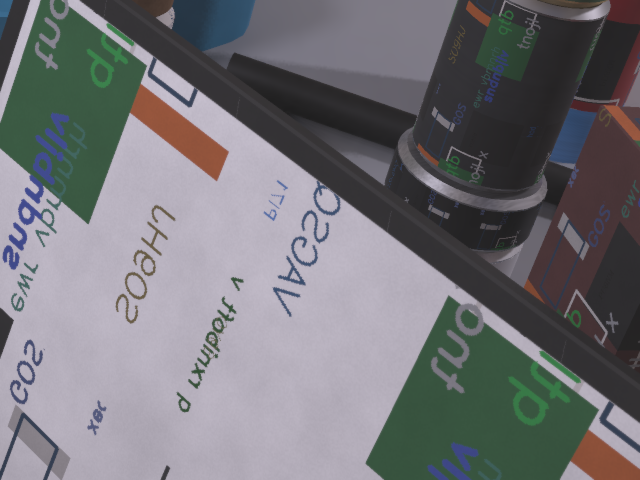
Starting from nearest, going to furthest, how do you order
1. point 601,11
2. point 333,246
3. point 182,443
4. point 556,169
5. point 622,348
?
point 333,246
point 182,443
point 622,348
point 601,11
point 556,169

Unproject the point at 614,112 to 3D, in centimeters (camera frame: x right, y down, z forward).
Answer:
(11.9, -5.1, 61.6)

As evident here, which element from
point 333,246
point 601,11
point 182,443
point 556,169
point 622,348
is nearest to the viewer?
point 333,246

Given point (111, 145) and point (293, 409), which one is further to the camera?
point (111, 145)

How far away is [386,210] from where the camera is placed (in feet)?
1.54

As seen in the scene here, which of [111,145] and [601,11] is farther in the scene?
[601,11]

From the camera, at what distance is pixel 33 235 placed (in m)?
0.57

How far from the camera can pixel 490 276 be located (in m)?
0.45

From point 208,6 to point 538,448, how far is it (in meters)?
0.59

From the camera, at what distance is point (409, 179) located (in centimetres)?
80.9

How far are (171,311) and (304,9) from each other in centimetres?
59.4

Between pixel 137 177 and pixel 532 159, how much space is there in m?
0.31

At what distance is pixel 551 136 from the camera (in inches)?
31.21

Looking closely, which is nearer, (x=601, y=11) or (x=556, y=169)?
(x=601, y=11)

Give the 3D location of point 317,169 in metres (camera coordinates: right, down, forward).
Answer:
(-0.001, -0.022, 0.486)

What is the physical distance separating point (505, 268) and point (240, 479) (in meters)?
0.34

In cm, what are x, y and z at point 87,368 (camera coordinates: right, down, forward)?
(-8.5, 4.7, 56.2)

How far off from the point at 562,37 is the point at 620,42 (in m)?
0.22

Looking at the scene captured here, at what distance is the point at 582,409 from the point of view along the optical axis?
0.43 m

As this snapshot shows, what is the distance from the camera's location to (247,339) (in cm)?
51.2

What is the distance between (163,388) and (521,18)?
30.3 centimetres

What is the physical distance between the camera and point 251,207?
504 millimetres

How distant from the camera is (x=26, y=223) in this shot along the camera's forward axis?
57.4 cm
